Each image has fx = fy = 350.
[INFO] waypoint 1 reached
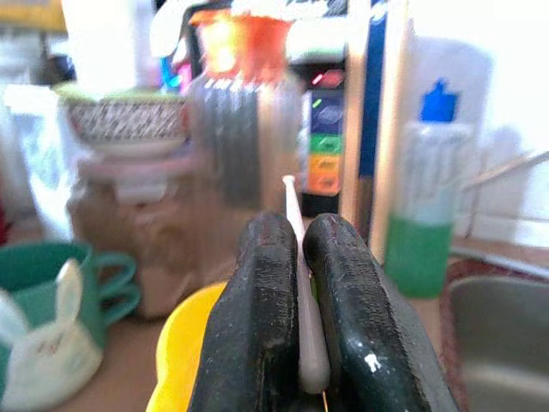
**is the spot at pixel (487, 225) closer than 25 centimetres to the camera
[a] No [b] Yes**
[a] No

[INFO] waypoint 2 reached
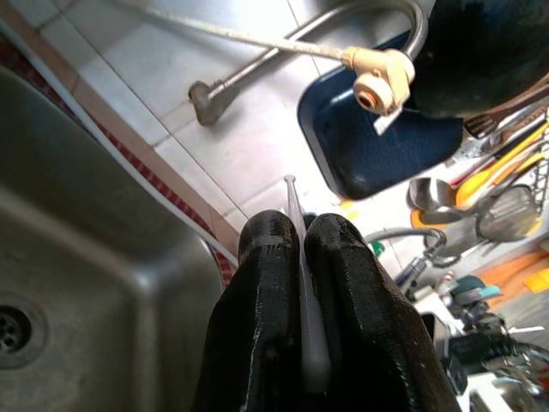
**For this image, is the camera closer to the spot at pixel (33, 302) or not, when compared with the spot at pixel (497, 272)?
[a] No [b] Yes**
[b] Yes

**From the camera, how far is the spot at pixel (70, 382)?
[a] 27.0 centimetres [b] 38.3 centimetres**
[b] 38.3 centimetres

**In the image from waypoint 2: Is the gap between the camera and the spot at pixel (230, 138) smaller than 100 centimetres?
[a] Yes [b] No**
[a] Yes

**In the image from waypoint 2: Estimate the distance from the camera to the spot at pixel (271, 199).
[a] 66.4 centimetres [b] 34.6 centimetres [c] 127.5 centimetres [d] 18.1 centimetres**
[a] 66.4 centimetres

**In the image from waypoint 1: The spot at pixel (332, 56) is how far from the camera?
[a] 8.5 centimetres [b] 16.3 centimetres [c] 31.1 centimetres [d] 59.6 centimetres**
[c] 31.1 centimetres

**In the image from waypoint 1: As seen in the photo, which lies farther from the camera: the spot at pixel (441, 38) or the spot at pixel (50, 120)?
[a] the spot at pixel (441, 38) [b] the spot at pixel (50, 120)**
[a] the spot at pixel (441, 38)

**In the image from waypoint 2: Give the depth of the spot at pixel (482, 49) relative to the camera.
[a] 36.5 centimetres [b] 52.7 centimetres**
[a] 36.5 centimetres

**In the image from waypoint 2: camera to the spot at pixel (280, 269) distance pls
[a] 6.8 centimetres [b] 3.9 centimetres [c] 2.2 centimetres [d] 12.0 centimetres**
[a] 6.8 centimetres

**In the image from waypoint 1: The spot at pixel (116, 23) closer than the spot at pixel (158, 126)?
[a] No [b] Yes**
[a] No

